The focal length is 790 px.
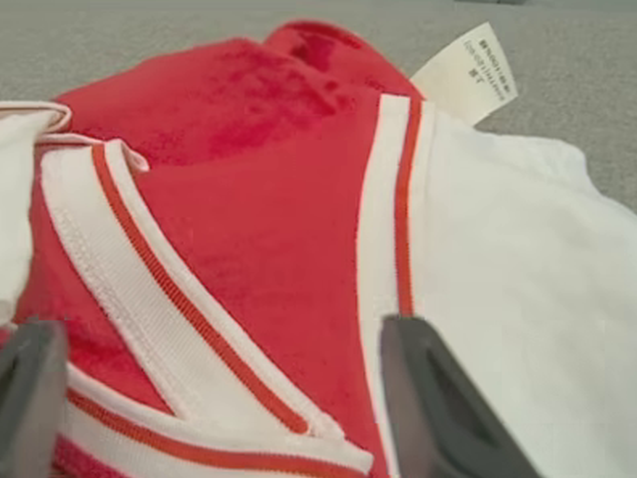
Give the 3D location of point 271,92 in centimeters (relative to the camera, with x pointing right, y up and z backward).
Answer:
(-1.4, 4.2, -23.3)

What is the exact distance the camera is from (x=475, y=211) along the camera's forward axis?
0.645 ft

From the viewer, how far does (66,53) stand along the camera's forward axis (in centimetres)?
34.6

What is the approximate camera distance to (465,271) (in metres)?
0.19

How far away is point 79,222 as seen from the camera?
184mm

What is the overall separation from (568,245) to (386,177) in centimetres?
4.5

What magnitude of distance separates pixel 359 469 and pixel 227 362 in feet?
0.12

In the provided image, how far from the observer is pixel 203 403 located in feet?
0.53

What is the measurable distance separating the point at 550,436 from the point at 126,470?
0.09m

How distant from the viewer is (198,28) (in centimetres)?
36.3

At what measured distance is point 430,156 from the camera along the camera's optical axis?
212mm

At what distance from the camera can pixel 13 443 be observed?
0.08 m

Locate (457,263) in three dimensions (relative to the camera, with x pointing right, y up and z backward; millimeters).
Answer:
(31, -6, -190)

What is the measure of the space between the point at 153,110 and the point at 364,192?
0.07m

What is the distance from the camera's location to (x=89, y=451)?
0.16m

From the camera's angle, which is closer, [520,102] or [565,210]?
[565,210]

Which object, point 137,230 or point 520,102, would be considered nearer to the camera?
point 137,230

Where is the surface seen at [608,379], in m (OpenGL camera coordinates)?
(0.058, -0.028, -0.171)

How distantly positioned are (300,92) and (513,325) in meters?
0.09

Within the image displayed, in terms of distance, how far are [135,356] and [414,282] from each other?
6.5 centimetres
